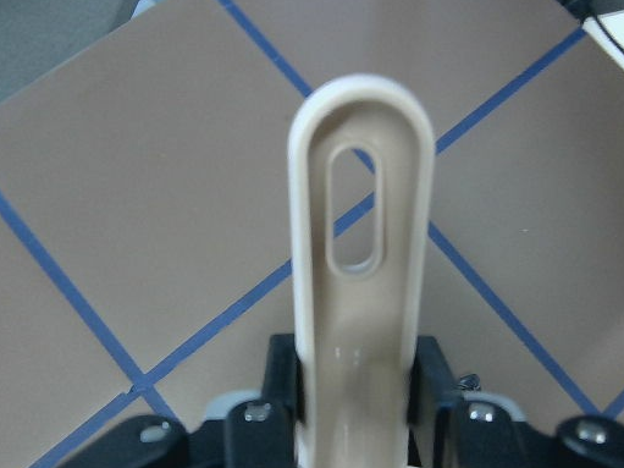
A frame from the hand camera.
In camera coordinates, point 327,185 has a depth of 0.14 metres.
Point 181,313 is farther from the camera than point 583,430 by 0.31 metres.
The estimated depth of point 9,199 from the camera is 0.43 metres.
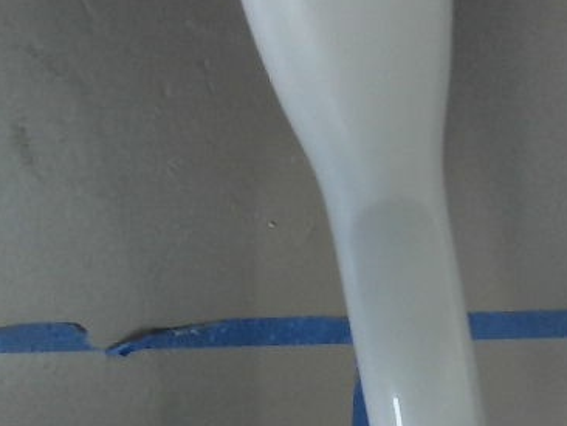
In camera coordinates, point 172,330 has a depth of 0.21 metres.
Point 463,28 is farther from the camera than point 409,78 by 0.05 metres.
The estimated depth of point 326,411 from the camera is 0.23 metres.
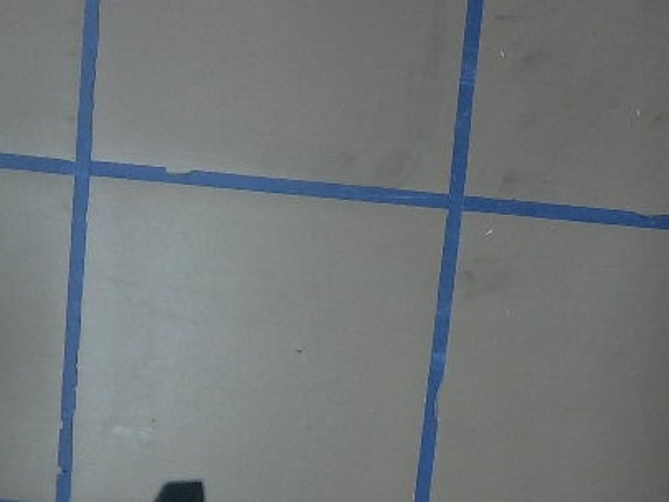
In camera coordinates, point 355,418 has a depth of 0.52 metres.
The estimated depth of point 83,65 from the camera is 0.50 metres.
